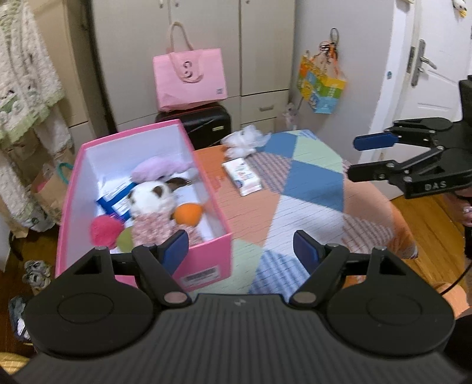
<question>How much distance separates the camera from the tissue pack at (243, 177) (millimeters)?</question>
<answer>Looks like 421 mm.</answer>
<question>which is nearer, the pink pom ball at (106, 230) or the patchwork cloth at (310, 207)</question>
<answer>The pink pom ball sits closer.</answer>
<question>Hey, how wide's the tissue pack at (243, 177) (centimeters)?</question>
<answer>5 cm, roughly.</answer>
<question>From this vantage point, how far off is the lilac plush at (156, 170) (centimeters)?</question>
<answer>Somewhere near 34 cm.</answer>
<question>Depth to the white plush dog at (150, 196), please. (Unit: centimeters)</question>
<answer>31 cm or so.</answer>
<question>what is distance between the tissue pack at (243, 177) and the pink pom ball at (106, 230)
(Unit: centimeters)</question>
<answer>Estimated: 26 cm.</answer>
